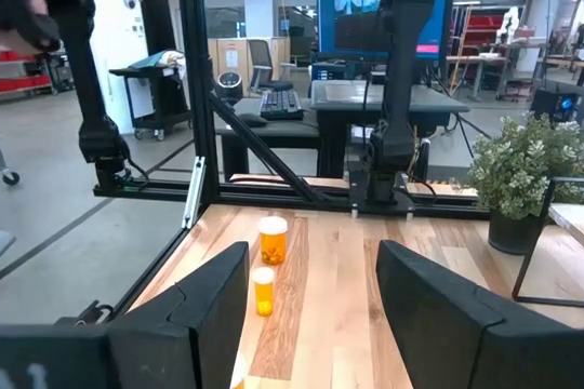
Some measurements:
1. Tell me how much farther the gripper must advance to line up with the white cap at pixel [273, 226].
About 39.9 centimetres, forward only.
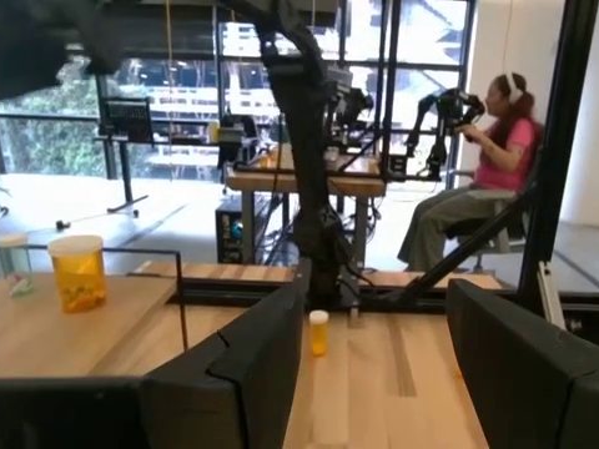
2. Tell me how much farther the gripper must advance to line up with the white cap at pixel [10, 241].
About 27.1 centimetres, forward only.
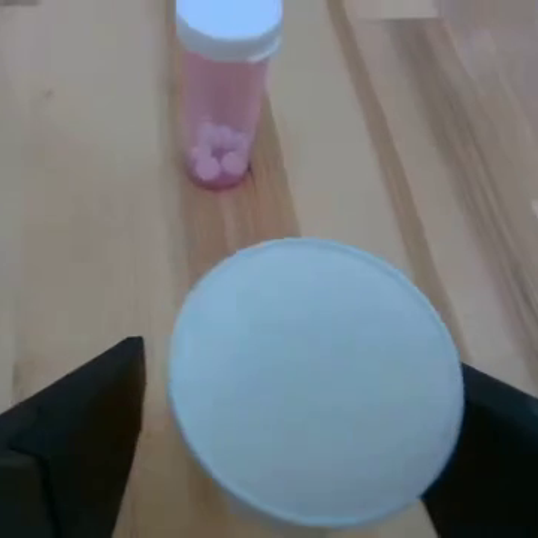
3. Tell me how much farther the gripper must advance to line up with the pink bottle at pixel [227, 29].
About 2.9 centimetres, forward only.
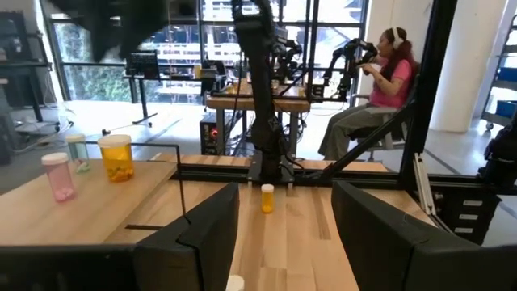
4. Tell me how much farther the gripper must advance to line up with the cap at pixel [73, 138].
About 29.1 centimetres, forward only.
